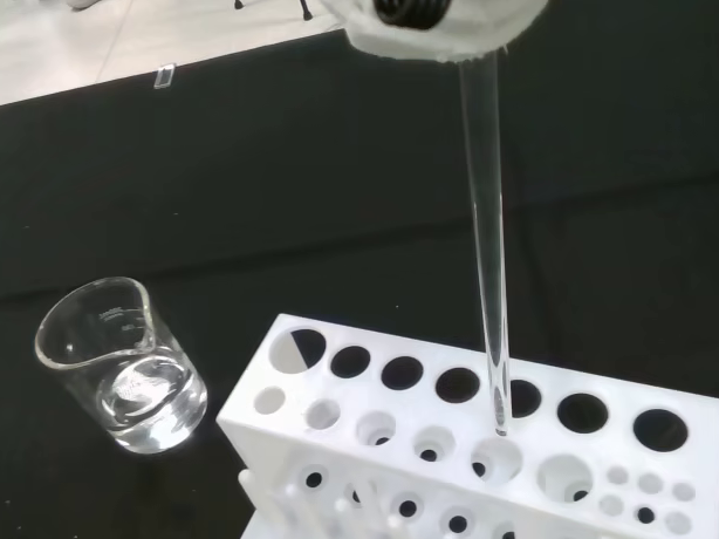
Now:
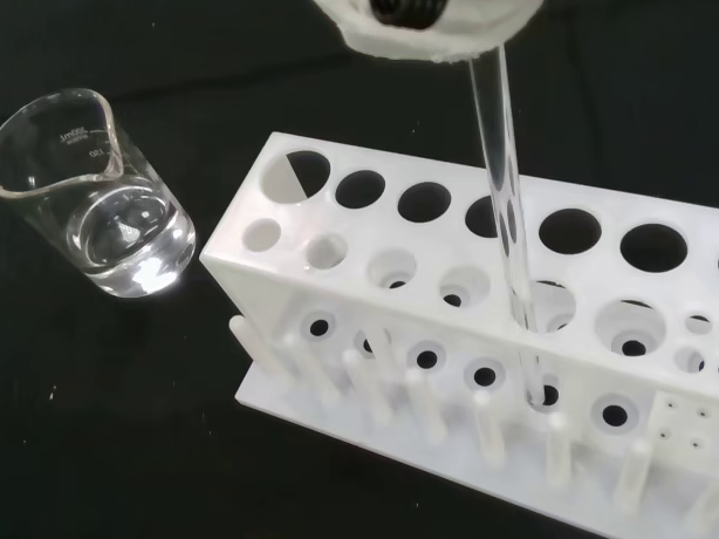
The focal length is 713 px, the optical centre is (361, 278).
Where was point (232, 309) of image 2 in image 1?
[240, 465]
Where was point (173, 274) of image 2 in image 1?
[186, 431]
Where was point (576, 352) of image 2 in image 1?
[524, 499]
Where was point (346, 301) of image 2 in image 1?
[338, 456]
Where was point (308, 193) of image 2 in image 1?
[308, 365]
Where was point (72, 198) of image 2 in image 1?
[104, 367]
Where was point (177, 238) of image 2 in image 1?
[191, 399]
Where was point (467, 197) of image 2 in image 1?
[437, 369]
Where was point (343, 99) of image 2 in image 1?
[336, 279]
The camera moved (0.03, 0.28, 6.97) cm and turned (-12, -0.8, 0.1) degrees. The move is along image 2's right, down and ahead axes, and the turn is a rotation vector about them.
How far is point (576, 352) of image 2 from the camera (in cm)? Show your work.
Same point in image 1: (524, 499)
Lens distortion: small
Corrected for the turn = (524, 499) rotated by (12, 0.8, -0.1) degrees = (528, 343)
Shift in x = 528 - 576 = -48 px
Pixels from centre = 528 - 361 = 167 px
Depth = (focal length * move right - pixels from centre * move ahead) / shift = (713 * 0.03 - 167 * 6.97) / (-48) = (21.39 - 1163.99) / (-48) = -1142.6 / (-48) = 23.8 cm
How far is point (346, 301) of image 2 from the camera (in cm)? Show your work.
Same point in image 1: (338, 456)
Lens distortion: small
Corrected for the turn = (338, 456) rotated by (12, 0.8, -0.1) degrees = (349, 303)
Shift in x = 349 - 346 = 3 px, too small to triangulate
Depth ~ 27.6 cm
